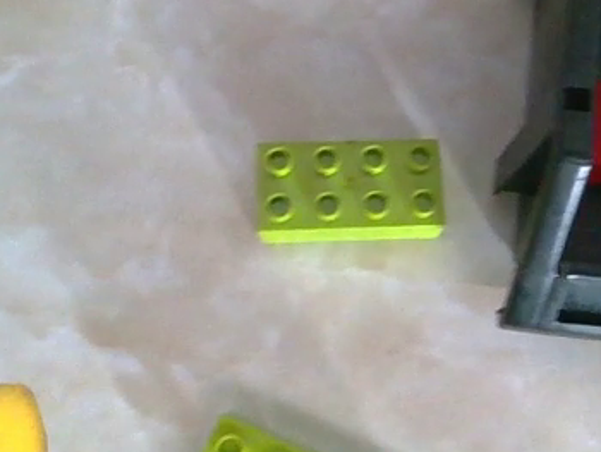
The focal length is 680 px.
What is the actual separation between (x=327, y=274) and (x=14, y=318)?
107 millimetres

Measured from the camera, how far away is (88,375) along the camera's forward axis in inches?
9.33

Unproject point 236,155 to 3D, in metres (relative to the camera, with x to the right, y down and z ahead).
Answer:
(-0.023, -0.026, 0.253)

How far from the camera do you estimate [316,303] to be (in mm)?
239

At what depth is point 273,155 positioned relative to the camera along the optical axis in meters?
0.231

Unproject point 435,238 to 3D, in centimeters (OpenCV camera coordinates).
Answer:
(4.9, 0.4, 24.3)

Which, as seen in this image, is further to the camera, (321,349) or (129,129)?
(129,129)

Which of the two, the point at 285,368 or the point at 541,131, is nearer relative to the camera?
the point at 541,131

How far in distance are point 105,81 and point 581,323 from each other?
0.624 ft

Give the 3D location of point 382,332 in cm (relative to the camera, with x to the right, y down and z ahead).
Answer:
(2.9, 3.7, 23.6)

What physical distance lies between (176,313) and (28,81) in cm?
10.6

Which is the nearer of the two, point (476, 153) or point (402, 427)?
point (402, 427)

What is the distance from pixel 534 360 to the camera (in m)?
0.232

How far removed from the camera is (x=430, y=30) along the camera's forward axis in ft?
0.861

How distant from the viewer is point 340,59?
26.1 cm

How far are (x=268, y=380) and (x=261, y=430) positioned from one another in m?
0.016

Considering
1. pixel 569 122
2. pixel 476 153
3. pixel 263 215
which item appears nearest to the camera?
pixel 569 122

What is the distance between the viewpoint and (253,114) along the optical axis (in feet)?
0.842

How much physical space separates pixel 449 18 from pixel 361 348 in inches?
5.28

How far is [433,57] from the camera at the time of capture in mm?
260

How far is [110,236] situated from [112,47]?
75mm

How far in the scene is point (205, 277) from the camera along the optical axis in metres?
0.243

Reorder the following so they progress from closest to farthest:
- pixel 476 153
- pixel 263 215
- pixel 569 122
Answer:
pixel 569 122 → pixel 263 215 → pixel 476 153
